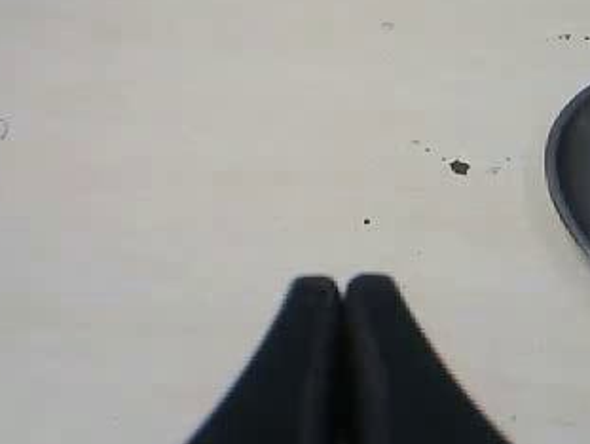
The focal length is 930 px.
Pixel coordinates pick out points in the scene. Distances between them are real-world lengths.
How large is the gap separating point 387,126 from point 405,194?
0.159ft

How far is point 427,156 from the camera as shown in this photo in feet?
1.37

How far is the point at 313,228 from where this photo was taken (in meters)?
0.38

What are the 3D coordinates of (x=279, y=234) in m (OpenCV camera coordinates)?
(-0.006, 0.005, 0.382)

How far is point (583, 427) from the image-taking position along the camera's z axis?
31.2 cm

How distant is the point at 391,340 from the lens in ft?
0.33

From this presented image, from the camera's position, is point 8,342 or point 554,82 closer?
point 8,342

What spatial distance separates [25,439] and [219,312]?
0.253ft

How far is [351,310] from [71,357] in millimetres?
252

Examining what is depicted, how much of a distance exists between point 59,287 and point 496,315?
0.538ft

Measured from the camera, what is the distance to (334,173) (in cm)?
40.9

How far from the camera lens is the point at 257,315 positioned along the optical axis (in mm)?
351

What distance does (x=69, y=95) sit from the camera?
0.46 metres

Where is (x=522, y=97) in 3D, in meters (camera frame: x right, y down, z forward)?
(0.111, -0.060, 0.449)

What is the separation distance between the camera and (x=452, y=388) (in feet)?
0.30

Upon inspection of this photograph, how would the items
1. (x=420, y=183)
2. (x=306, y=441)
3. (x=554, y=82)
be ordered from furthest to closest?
(x=554, y=82) → (x=420, y=183) → (x=306, y=441)

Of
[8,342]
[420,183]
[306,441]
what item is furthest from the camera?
[420,183]

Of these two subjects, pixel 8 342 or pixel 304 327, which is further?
pixel 8 342

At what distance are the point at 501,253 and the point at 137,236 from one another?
0.15 m

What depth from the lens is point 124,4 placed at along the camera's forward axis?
528mm

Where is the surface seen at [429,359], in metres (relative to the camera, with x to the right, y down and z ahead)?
(0.014, 0.014, 0.096)

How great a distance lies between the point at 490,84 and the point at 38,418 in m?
0.26

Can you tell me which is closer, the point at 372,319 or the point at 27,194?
the point at 372,319
